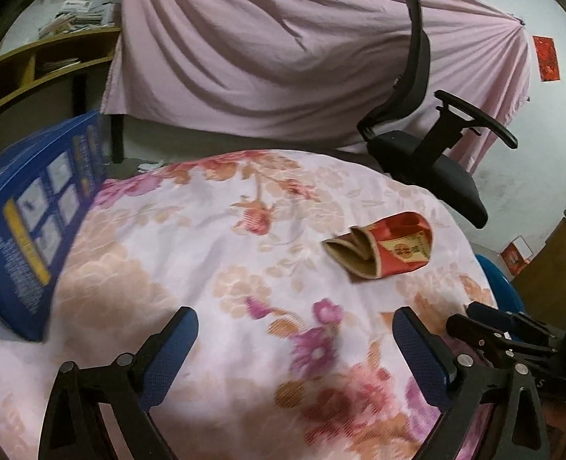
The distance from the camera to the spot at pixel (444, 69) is 69.2 centimetres.
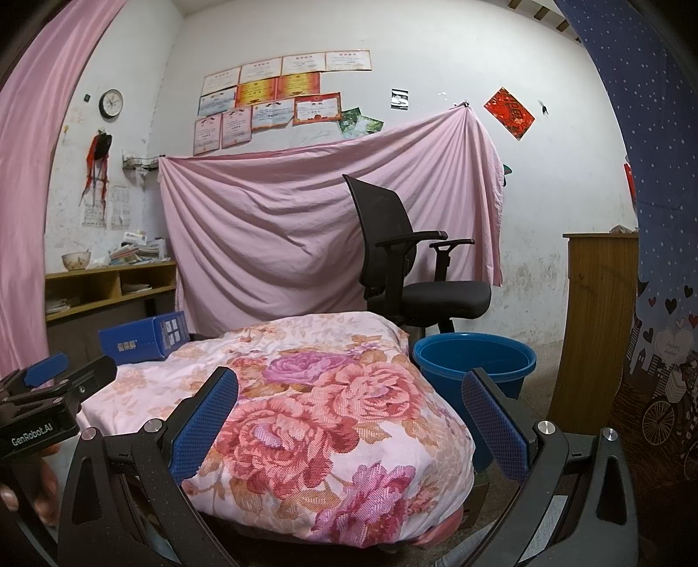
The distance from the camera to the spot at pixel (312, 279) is 133.2 centimetres.
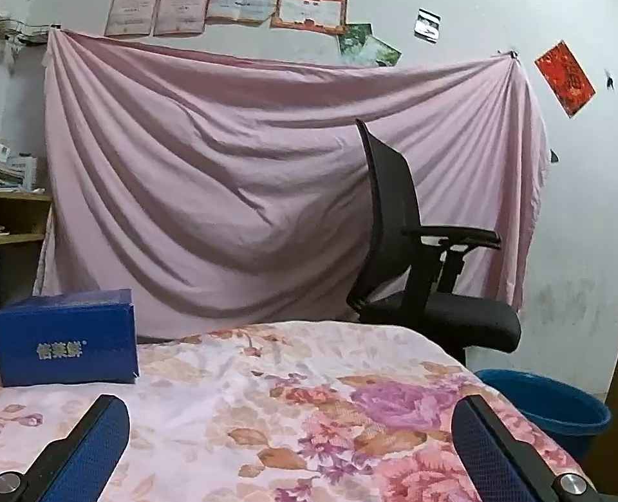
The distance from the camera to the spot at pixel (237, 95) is 126.8 centimetres.
